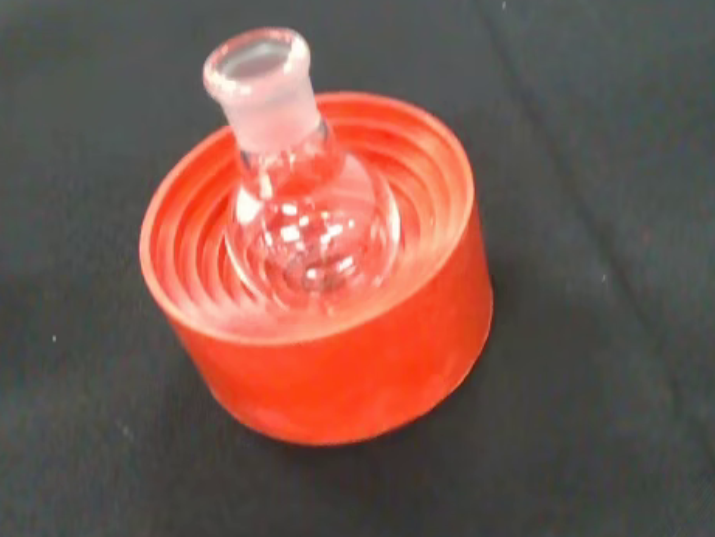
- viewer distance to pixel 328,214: 25.3 centimetres
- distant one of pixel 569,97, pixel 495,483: pixel 569,97
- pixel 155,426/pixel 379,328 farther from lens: pixel 155,426
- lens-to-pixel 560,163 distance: 31.7 centimetres
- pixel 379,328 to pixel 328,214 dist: 3.7 centimetres
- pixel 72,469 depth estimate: 28.1 centimetres
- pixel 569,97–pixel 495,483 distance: 14.8 centimetres
